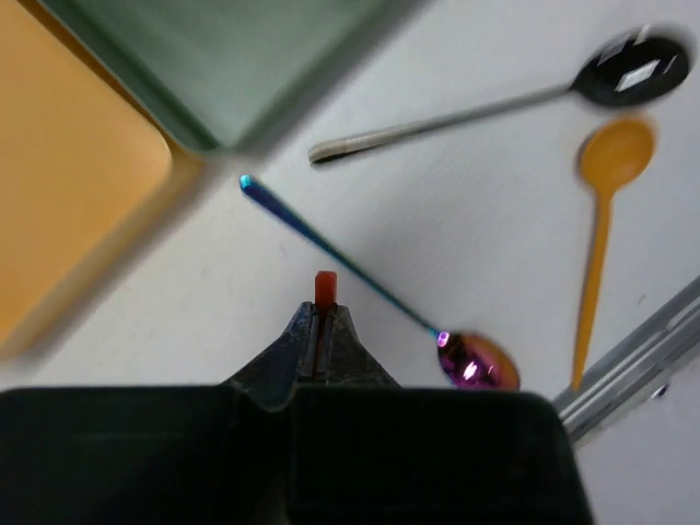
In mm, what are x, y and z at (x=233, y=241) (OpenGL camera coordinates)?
(-64, 15, -253)

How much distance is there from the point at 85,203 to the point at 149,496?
25.6 cm

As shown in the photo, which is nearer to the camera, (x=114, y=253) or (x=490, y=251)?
(x=114, y=253)

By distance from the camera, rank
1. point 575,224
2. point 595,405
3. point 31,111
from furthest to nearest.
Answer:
point 595,405, point 575,224, point 31,111

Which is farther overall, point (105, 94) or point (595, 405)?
point (595, 405)

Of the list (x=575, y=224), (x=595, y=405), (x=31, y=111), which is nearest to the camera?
(x=31, y=111)

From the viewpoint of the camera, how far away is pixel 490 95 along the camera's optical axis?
0.24 meters

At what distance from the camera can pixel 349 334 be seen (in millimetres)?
112

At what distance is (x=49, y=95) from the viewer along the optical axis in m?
0.23

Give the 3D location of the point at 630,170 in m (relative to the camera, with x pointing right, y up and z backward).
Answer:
(0.169, 0.057, -0.249)

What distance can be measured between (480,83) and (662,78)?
9.5 centimetres

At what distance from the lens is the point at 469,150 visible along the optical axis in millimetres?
249

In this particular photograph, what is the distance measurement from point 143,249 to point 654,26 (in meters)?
0.32

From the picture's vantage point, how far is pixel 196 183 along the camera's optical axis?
24.4 cm

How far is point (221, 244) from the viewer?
0.831 feet

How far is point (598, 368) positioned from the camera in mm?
290

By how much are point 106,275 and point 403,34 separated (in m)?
0.22

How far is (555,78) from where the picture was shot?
242 mm

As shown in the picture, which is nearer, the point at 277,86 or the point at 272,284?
the point at 277,86

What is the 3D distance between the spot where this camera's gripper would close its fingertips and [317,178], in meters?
0.12

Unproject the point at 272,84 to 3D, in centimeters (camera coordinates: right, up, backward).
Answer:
(-3.8, 9.9, -23.3)

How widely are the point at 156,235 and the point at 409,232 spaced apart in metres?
0.15

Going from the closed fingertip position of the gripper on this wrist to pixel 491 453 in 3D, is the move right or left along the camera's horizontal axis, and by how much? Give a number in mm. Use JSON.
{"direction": "right", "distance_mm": 16}

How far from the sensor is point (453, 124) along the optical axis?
9.63 inches

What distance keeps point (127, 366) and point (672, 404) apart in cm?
36.6

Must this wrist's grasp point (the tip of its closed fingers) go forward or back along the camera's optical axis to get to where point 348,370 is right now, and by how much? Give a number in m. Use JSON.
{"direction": "back", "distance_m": 0.063}

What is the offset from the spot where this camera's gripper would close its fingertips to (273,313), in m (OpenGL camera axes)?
(-0.037, -0.012, -0.116)
